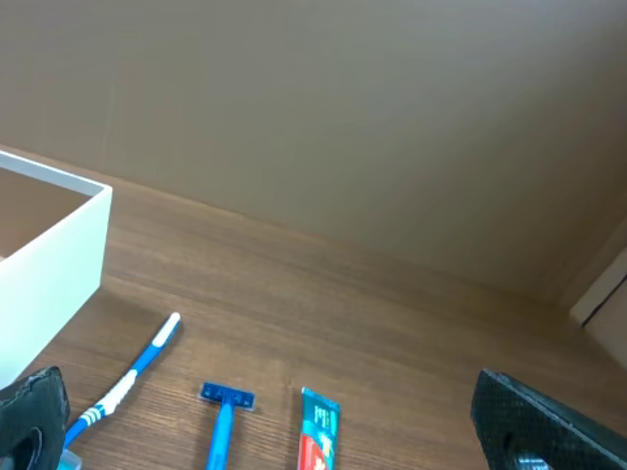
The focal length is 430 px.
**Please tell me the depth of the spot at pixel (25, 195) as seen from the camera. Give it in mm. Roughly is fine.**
332

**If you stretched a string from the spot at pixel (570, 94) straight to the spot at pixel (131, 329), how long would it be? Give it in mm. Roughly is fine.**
596

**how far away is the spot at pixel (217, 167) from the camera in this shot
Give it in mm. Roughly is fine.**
591

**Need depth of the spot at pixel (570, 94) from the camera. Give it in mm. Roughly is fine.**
572

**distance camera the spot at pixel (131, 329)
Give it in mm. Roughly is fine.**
345

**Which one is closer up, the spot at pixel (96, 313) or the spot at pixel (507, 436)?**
spot at pixel (507, 436)

